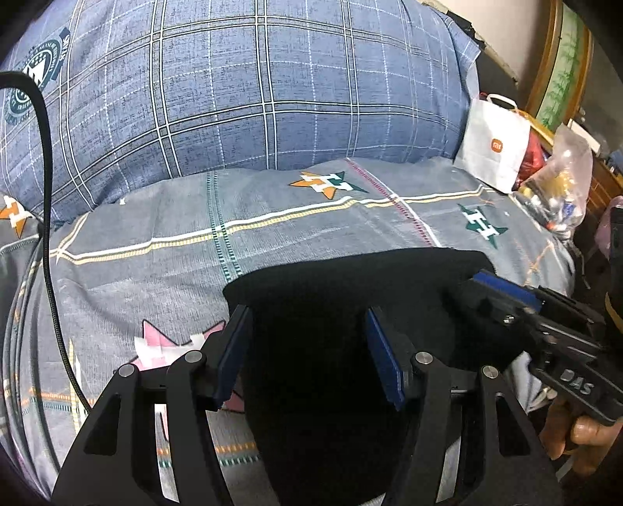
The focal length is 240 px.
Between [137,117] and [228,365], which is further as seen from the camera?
[137,117]

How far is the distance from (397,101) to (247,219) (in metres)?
0.379

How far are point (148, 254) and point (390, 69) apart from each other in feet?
1.625

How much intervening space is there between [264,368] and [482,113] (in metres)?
0.680

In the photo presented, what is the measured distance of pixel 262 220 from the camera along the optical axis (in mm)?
259

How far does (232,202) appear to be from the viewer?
0.275 meters

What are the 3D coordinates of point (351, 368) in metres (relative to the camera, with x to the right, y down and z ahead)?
(0.023, 0.059, 0.116)

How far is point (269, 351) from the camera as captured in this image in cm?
12.5

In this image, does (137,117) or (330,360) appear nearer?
(330,360)

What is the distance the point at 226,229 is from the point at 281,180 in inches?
4.97

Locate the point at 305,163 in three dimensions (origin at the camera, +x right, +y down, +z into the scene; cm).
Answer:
(-0.5, -15.8, 39.0)

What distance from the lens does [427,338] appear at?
13.2cm

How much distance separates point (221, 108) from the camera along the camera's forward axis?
0.898 ft

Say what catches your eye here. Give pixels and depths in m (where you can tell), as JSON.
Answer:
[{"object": "clear plastic bag", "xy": [557, 187]}, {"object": "large blue checked pillow", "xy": [253, 90], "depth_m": 0.278}, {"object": "grey patterned bedsheet", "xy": [155, 272], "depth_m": 0.193}, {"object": "white paper bag", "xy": [495, 148], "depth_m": 0.412}, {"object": "black cable", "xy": [47, 194]}, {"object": "black pants", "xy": [343, 311]}]

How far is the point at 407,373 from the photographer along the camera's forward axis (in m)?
0.070

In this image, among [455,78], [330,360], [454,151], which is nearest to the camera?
[330,360]

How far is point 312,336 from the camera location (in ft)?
0.420

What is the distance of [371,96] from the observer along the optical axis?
35.4 centimetres
